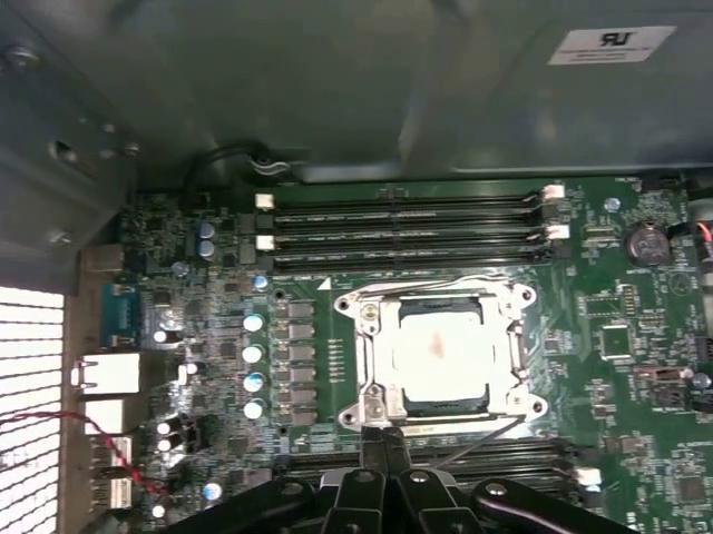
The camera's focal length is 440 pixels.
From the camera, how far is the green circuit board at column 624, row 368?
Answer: Its depth is about 0.224 m.
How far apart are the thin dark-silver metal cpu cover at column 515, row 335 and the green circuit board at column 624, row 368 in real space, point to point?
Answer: Somewhere around 0.062 m.
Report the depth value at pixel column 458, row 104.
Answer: Estimated at 0.162 m.
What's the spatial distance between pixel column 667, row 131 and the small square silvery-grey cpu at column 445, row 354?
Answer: Close to 0.140 m.
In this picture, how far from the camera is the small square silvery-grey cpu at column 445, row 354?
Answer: Depth: 0.214 m.
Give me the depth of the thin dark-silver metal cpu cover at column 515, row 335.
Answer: Estimated at 0.218 m.
